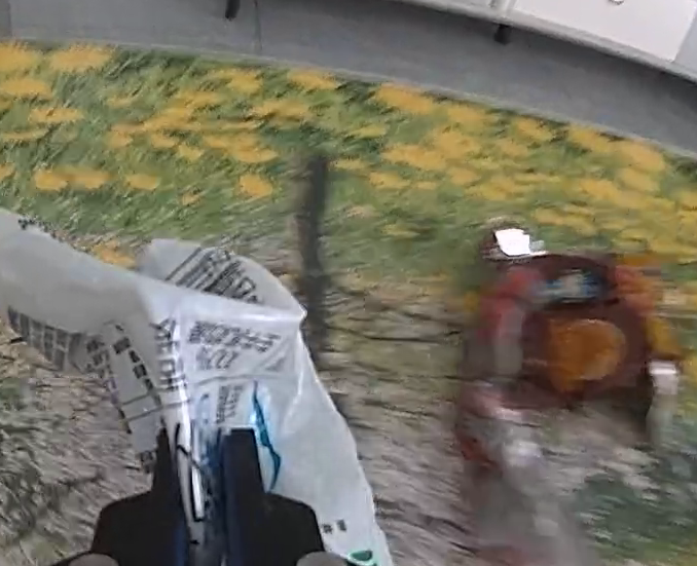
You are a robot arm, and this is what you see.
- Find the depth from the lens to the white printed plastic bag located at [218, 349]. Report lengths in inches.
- 4.2 in.
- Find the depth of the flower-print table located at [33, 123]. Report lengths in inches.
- 10.7 in.
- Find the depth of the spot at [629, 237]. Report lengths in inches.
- 12.9 in.
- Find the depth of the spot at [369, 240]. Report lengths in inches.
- 10.7 in.
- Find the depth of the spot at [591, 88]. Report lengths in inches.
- 63.2 in.
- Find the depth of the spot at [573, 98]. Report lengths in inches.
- 59.9 in.
